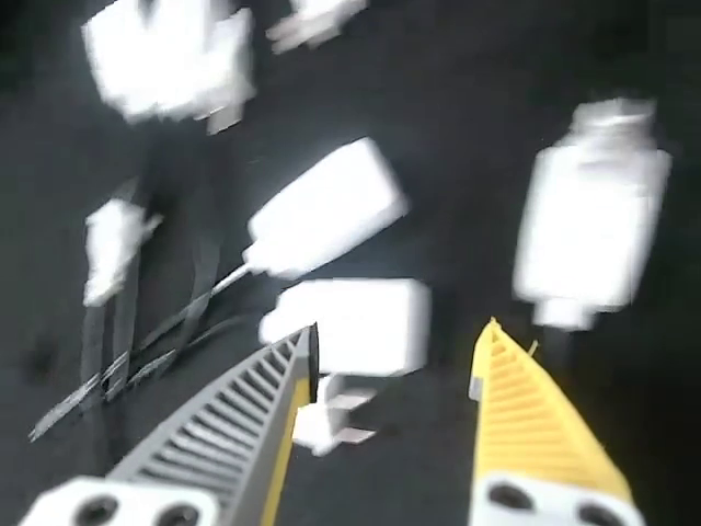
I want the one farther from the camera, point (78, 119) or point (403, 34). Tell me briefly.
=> It would be point (78, 119).
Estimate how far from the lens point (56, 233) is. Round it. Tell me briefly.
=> About 25 cm.
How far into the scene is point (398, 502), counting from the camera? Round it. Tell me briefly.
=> I'd estimate 17 cm.
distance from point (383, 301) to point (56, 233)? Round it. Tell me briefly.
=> Around 17 cm, point to point.
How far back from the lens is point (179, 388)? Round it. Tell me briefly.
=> I'd say 21 cm.
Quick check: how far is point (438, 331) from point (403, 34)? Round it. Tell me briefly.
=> Straight line: 12 cm.
